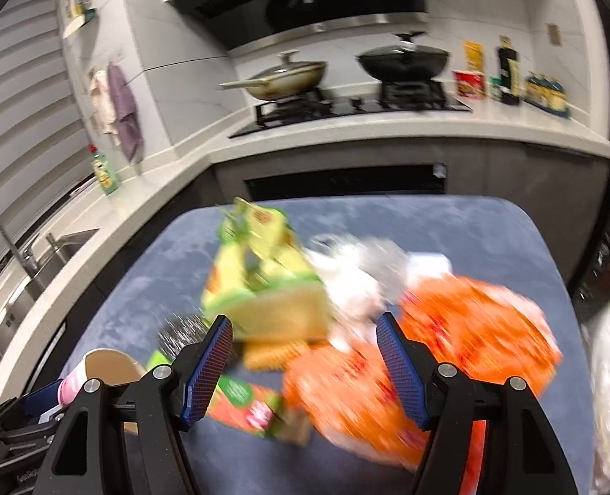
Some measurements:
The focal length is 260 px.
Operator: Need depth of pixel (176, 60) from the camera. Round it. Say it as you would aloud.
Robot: Seventy centimetres.
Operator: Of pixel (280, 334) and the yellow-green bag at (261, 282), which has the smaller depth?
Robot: The yellow-green bag at (261, 282).
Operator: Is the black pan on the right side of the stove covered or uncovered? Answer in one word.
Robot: Covered
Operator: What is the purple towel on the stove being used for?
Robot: The purple towel is hanging on the wall, not on the stove.
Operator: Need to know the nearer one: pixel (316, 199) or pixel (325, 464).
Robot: Pixel (325, 464).
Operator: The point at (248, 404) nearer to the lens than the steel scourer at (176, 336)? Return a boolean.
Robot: True
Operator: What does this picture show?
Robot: A two-fingered gripper is held over a blue-grey table cluttered with crumpled plastic bags and packaging, in a kitchen with a curved counter, a stove and a sink.
